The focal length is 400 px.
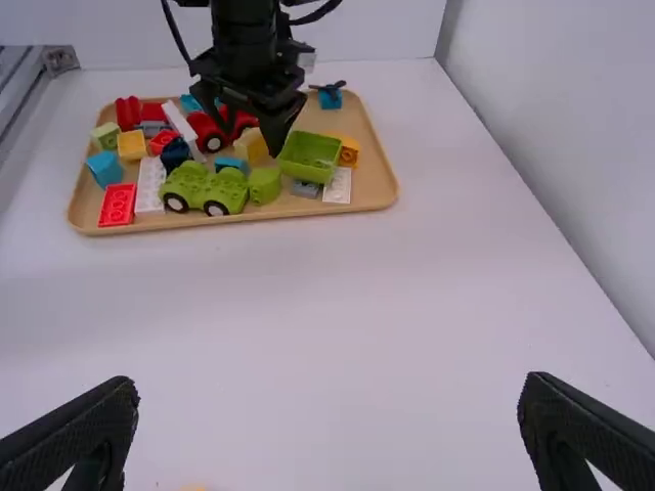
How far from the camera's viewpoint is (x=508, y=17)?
0.572m

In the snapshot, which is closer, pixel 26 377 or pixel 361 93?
pixel 26 377

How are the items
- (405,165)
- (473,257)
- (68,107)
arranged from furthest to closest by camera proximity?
(68,107) > (405,165) > (473,257)

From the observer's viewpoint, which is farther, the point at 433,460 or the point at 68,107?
the point at 68,107

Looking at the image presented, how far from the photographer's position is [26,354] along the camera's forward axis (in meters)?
0.343

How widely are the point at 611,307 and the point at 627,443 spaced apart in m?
0.422

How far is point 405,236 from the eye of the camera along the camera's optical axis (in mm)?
455

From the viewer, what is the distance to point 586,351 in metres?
0.372

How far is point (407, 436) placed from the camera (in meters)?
0.316

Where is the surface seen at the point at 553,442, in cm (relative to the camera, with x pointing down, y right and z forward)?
(4.0, 4.7, 8.2)

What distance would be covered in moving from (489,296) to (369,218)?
156 millimetres

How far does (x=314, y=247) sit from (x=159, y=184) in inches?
7.86

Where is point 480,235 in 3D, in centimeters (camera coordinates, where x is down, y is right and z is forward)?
(-1.7, 17.5, 46.2)

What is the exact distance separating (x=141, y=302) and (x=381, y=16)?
0.604 meters

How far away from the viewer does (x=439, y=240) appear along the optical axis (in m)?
0.453

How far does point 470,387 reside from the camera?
1.128 ft

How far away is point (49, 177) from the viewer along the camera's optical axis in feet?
1.608

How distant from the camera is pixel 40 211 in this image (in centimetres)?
45.2

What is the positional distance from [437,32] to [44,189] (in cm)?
67.3

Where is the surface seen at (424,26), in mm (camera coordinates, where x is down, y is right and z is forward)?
(-399, 170, 709)

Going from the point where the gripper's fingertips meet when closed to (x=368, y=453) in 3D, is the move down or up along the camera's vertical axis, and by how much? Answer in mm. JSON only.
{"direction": "down", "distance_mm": 121}

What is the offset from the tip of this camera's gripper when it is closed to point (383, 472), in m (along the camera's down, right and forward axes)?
(0.131, 0.040, 0.203)

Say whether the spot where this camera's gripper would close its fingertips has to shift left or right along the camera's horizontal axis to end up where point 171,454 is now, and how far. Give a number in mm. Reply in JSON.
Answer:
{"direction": "left", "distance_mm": 119}

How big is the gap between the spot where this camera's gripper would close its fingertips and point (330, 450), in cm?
24.3

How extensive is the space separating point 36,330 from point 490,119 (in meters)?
0.653

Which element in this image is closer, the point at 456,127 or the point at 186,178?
the point at 186,178

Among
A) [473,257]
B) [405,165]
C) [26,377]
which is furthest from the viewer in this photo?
[405,165]
